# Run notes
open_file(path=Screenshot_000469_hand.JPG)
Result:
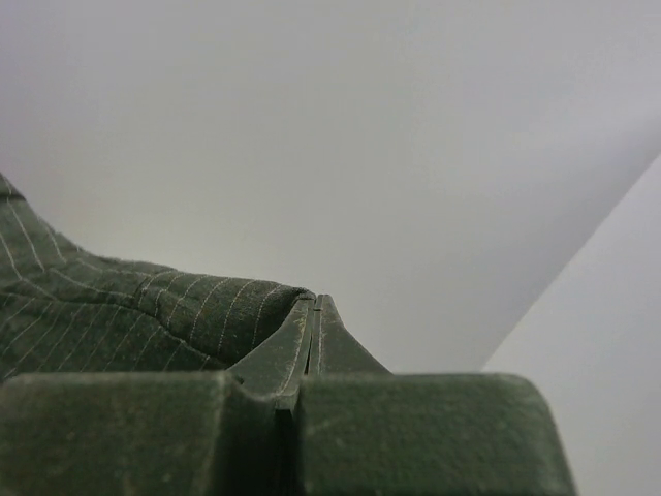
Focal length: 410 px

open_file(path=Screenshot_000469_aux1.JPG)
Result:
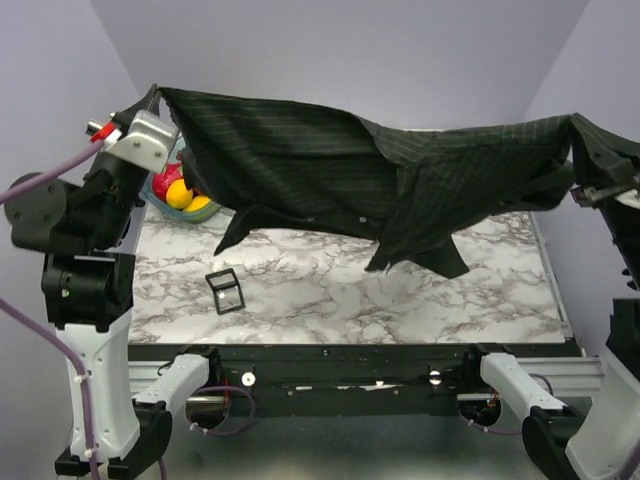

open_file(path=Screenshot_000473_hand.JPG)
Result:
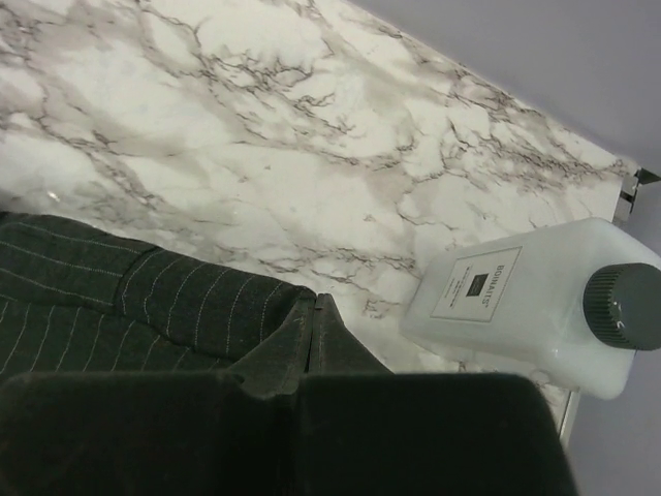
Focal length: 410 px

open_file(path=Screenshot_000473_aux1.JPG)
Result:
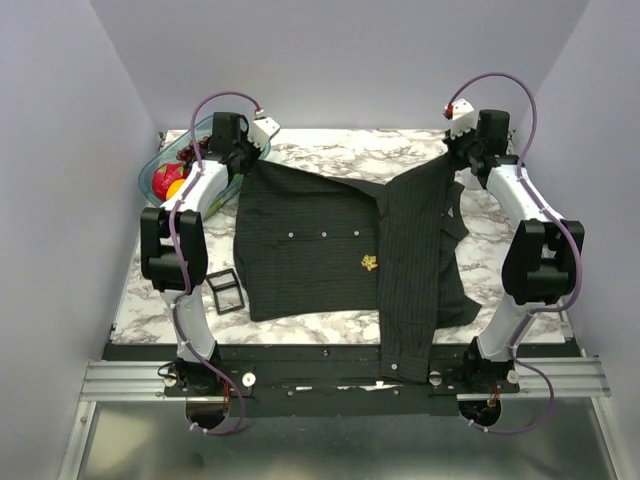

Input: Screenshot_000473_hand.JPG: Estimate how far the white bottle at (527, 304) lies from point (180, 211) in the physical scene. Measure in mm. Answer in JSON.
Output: {"estimate_mm": 236}
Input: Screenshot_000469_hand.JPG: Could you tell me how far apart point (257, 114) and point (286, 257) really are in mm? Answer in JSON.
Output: {"estimate_mm": 278}
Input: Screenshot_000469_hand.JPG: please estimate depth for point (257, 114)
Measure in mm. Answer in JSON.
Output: {"estimate_mm": 733}
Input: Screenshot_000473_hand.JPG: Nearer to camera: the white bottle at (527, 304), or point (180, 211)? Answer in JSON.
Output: {"estimate": "white bottle at (527, 304)"}
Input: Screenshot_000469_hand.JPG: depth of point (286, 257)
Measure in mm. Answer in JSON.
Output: {"estimate_mm": 816}
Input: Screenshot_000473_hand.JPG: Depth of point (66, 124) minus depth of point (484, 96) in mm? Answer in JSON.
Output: {"estimate_mm": -82}
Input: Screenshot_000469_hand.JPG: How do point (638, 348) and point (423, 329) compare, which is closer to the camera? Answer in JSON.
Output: {"estimate": "point (638, 348)"}
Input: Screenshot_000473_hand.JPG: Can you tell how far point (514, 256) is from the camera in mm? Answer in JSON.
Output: {"estimate_mm": 219}
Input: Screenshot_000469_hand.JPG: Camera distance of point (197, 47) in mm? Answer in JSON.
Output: {"estimate_mm": 711}
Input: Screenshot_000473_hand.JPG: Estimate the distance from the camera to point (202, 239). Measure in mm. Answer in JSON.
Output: {"estimate_mm": 298}
